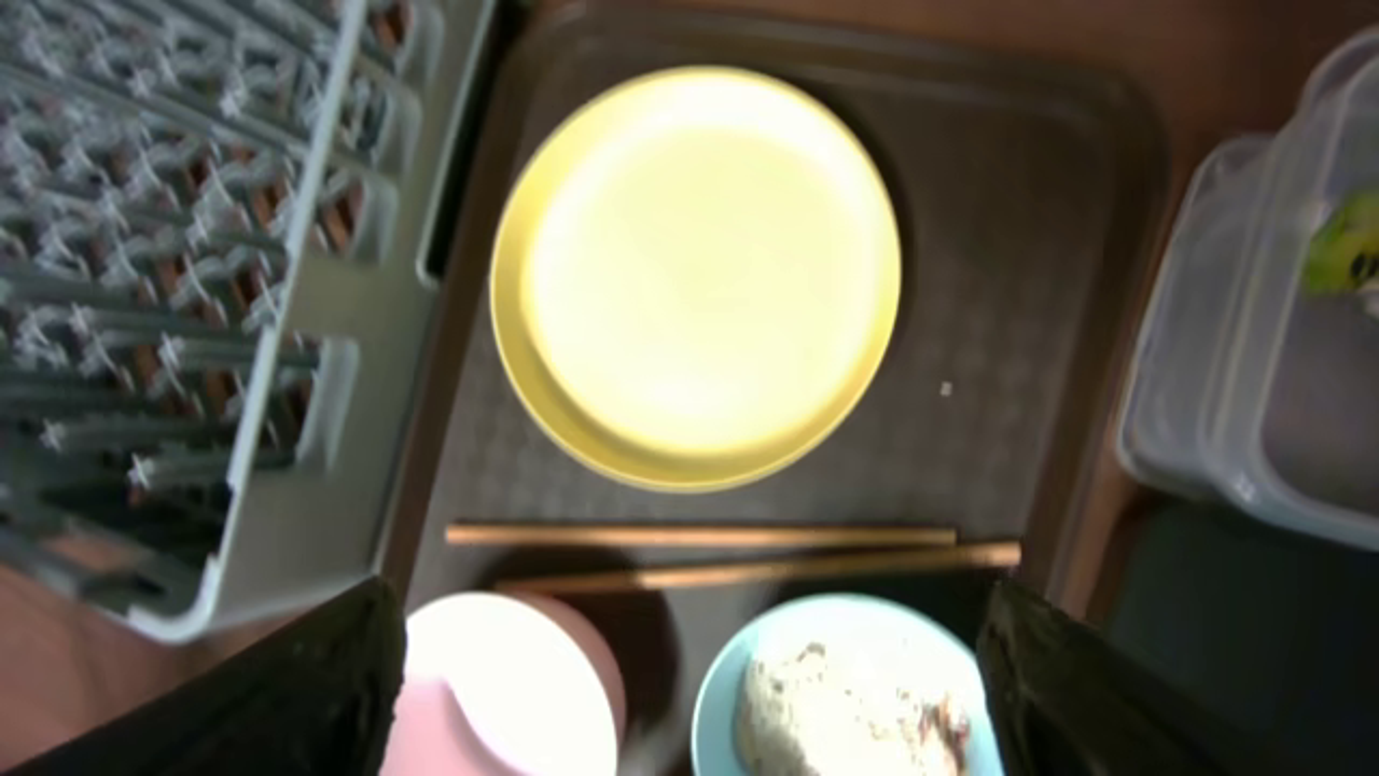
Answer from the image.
Operator: Suppose the right side of the image were blacked out. Would the part of the grey dish rack @ <141, 160> be hidden? Return JSON.
Robot: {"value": "no"}
Operator: A puck slides from the grey dish rack @ <141, 160> horizontally toward the left border of the image. Will it go over the image's central vertical line? Return JSON.
Robot: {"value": "no"}
